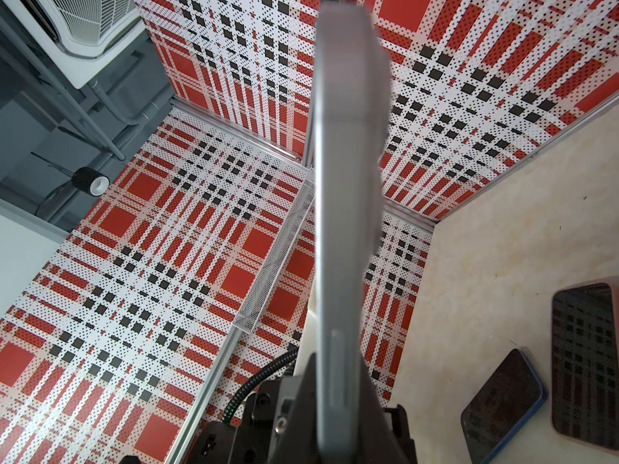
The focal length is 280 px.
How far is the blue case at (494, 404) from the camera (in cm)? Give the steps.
Physical span: about 7.0 cm
Opposite edges: (478, 391), (522, 426)
Span in pixels = sqrt((522 - 478)^2 + (426 - 391)^2) = 56 px
Distance = focal length * physical span / span in pixels = 280 * 7.0 / 56 = 35.0 cm
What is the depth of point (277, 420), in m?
0.14
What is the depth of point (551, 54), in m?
0.43
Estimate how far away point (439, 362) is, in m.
0.54
